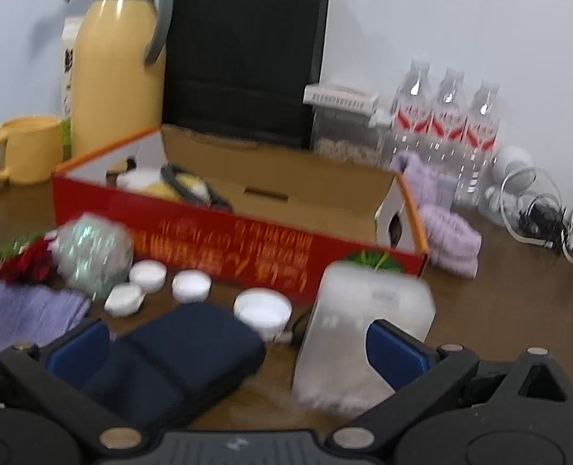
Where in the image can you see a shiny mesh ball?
(92, 251)

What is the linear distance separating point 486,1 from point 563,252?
17.17 inches

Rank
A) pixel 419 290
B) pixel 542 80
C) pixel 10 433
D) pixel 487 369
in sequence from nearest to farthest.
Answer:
pixel 10 433 → pixel 487 369 → pixel 419 290 → pixel 542 80

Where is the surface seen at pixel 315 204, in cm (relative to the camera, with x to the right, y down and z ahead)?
(3.8, -3.7, 51.6)

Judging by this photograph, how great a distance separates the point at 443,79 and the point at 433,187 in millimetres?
242

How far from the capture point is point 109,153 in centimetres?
39.4

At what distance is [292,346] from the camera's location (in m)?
0.272

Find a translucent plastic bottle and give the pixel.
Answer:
[361,328]

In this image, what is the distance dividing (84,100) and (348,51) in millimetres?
435

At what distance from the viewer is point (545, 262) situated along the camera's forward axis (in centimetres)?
49.8

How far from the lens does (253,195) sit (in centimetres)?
51.7

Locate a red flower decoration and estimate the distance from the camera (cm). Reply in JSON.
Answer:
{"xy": [25, 260], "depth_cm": 24.4}

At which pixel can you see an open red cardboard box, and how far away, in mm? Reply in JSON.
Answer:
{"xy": [238, 225], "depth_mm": 294}

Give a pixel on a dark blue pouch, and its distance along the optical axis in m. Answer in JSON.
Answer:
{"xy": [179, 358], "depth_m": 0.203}

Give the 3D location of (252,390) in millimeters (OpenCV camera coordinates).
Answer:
(-19, 97, 229)

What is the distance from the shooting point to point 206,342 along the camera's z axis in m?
0.220

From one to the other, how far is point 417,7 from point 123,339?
65.3 centimetres

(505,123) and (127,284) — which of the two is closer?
(127,284)

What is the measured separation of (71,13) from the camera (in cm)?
68.4

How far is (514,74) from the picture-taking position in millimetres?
572

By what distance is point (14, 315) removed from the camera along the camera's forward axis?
22.8 cm

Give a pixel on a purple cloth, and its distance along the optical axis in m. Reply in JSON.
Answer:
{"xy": [25, 316], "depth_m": 0.231}

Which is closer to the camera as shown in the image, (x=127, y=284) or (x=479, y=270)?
(x=127, y=284)
